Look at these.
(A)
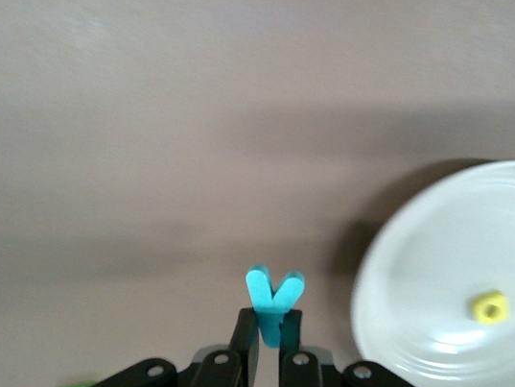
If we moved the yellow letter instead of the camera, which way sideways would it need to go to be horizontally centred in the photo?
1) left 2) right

1

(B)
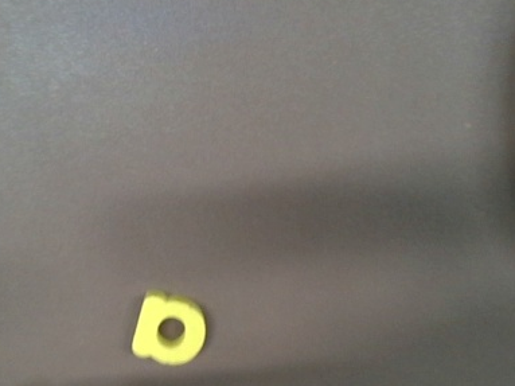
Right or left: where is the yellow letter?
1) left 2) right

1

